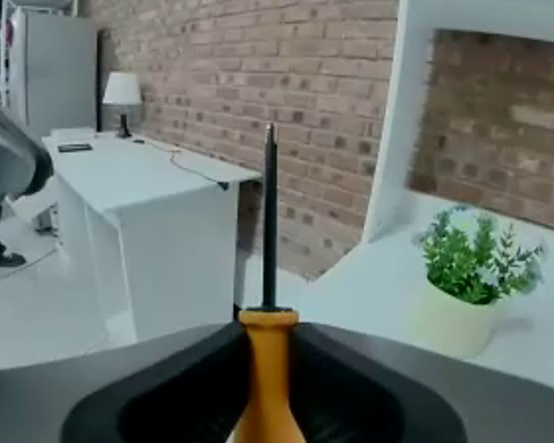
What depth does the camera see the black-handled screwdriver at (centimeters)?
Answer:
Black-handled screwdriver not found.
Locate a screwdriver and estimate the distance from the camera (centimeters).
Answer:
(x=266, y=420), 10.9 cm
